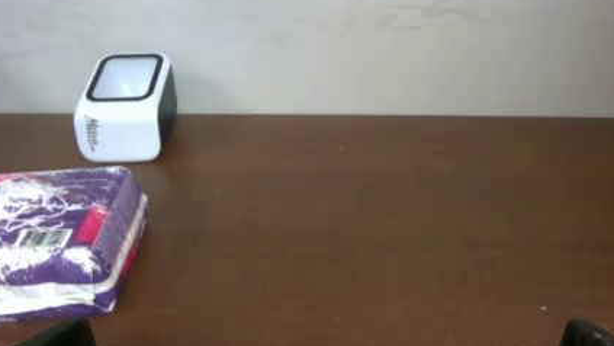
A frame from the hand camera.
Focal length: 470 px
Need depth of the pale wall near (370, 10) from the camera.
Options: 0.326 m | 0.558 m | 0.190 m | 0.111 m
0.558 m

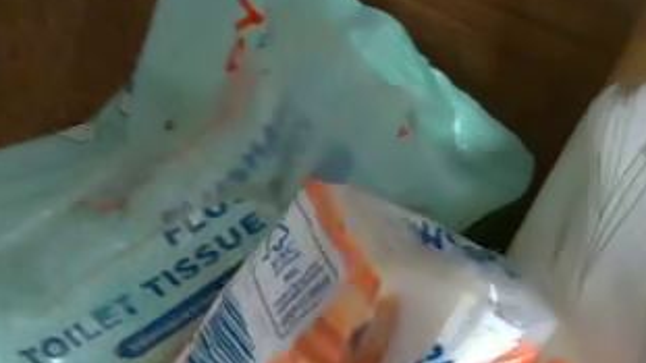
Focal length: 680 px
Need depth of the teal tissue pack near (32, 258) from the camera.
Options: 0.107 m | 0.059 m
0.107 m

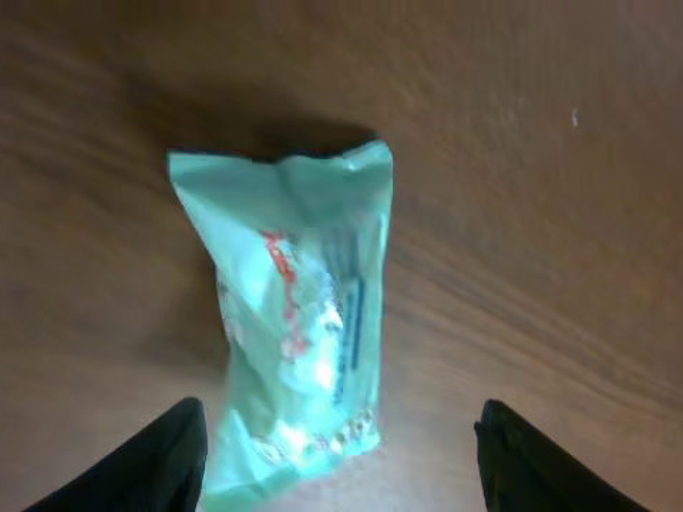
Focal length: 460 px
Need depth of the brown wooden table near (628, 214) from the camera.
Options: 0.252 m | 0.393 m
0.252 m

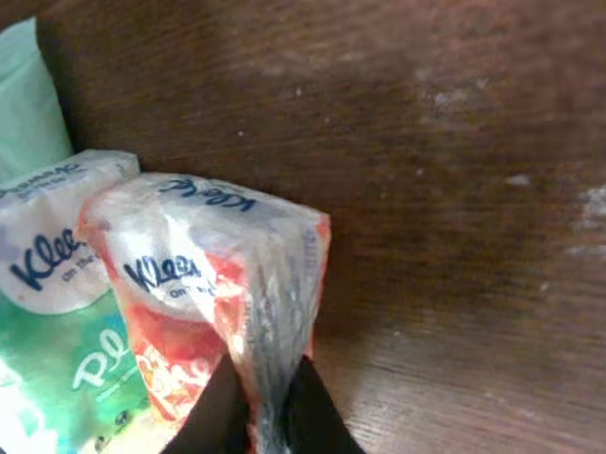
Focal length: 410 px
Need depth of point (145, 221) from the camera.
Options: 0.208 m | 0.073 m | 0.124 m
0.073 m

